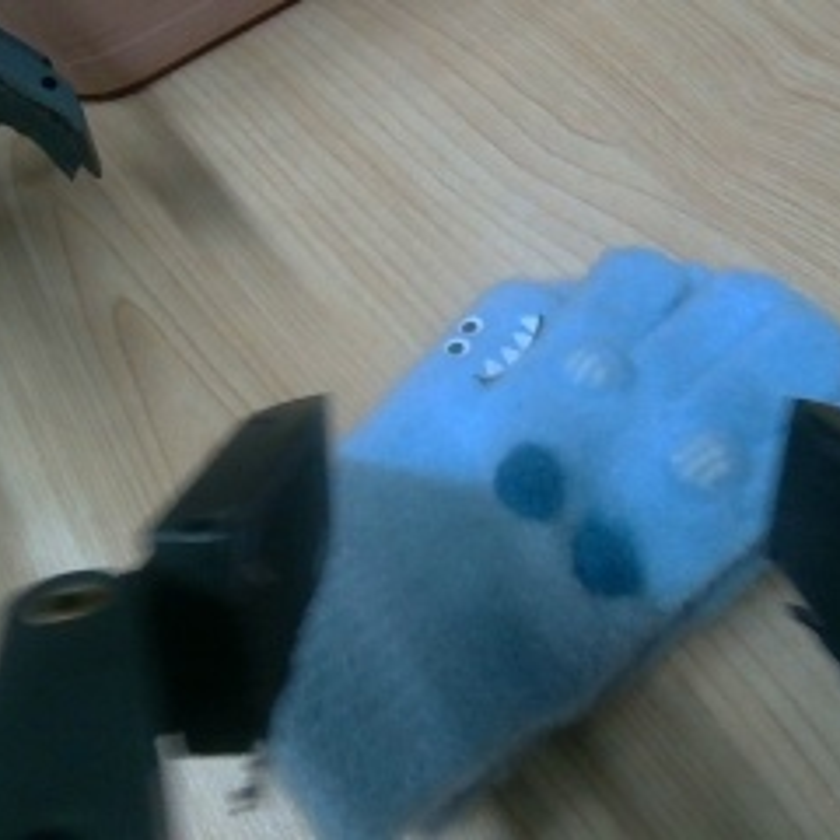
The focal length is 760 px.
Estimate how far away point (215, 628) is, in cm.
7.0
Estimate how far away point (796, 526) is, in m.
0.093
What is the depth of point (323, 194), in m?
0.213
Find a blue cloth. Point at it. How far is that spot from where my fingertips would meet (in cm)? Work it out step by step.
Where the fingertips would meet: pixel (538, 463), depth ≈ 11.2 cm
Blue cloth: pixel (558, 463), depth ≈ 14.1 cm
Ahead = object depth - fingertip depth = 14.1 - 11.2 = 2.9 cm
Right of the fingertips ≈ 0.6 cm
Down from the fingertips ≈ 0.2 cm
Straight-line distance = √(ahead² + right² + down²) = √(2.9² + 0.6² + 0.2²) = 3.0 cm
